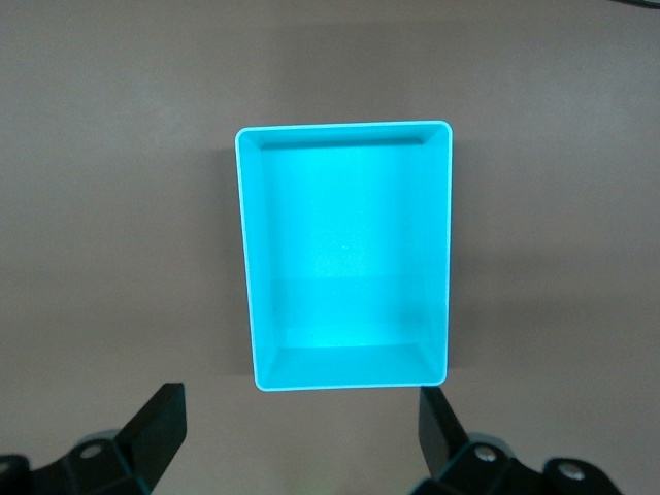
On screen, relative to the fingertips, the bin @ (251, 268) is higher.
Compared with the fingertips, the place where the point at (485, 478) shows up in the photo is lower.
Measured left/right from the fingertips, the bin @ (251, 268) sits 3 in left.
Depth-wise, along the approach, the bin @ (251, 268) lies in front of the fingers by 12 in.
